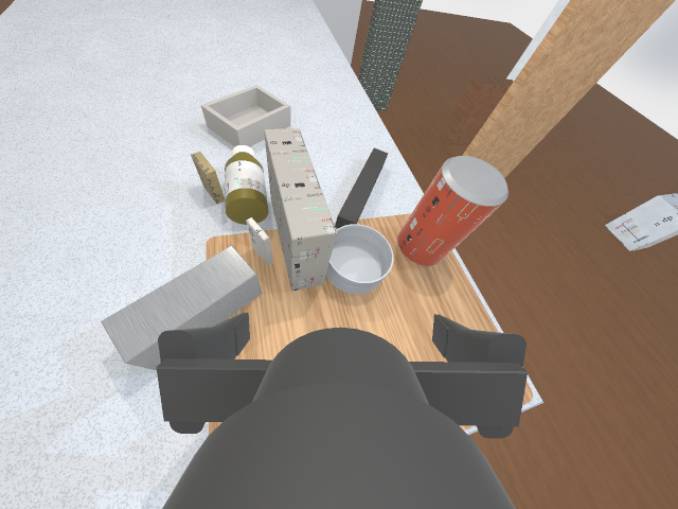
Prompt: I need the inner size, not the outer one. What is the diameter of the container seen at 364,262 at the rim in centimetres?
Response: 7

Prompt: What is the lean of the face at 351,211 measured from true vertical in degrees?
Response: 90

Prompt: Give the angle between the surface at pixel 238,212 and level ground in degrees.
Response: 90

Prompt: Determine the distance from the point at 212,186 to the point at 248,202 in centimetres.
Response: 6

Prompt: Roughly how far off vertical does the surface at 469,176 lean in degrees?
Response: 90

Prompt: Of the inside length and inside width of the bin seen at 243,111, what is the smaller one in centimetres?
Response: 6

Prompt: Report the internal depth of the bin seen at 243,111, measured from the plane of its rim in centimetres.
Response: 3

